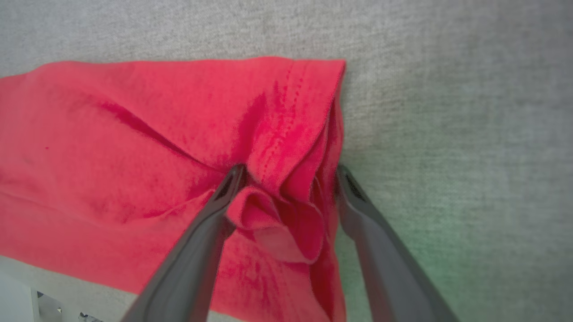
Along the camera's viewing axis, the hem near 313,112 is 86 millimeters out.
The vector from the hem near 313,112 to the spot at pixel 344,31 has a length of 33 millimeters.
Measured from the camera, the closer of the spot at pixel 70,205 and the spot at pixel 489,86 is the spot at pixel 489,86.
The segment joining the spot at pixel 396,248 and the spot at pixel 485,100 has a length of 60 millimeters.
